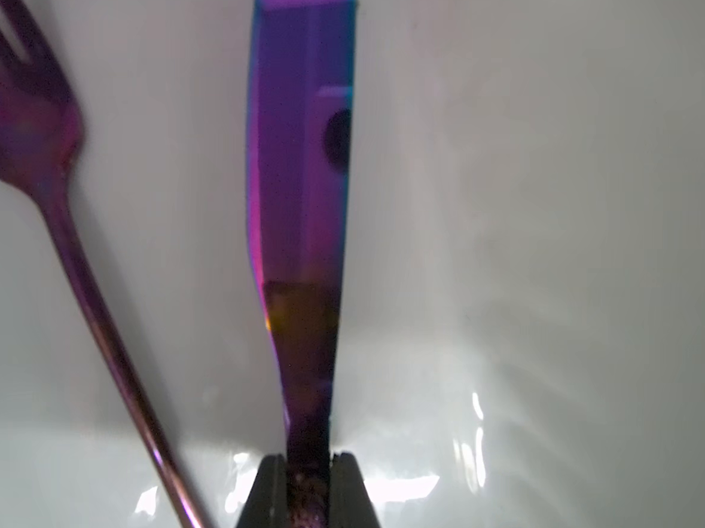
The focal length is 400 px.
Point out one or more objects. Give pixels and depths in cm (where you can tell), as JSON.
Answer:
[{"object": "knife", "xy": [300, 184]}, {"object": "fork", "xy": [11, 110], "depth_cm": 7.3}]

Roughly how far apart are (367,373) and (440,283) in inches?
1.10

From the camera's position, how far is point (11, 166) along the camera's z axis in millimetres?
76

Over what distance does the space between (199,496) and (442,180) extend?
95 mm

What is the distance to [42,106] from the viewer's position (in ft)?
0.245

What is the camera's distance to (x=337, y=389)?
103 millimetres

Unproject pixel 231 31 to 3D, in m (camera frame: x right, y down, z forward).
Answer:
(-0.025, -0.045, 0.079)

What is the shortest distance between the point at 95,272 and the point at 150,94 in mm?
39

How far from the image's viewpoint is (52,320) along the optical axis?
0.084 metres

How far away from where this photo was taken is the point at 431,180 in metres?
0.092

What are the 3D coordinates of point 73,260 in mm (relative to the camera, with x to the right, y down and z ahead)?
(-62, -1, 83)

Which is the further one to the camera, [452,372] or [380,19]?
[452,372]

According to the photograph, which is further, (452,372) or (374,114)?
(452,372)

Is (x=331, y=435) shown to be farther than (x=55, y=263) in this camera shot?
Yes

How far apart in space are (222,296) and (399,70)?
61 millimetres

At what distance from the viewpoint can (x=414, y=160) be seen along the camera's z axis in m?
0.090

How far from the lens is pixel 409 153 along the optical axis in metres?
0.089

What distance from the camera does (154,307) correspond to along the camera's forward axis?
3.51 inches
